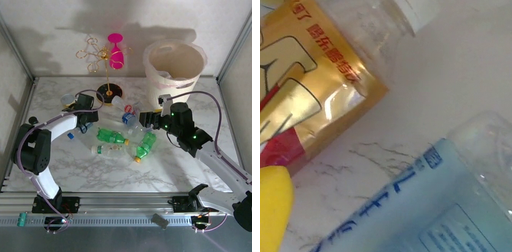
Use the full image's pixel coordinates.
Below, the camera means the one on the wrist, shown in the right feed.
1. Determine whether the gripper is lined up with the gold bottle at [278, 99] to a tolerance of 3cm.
No.
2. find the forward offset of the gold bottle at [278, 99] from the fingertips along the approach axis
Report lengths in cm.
2.1cm.
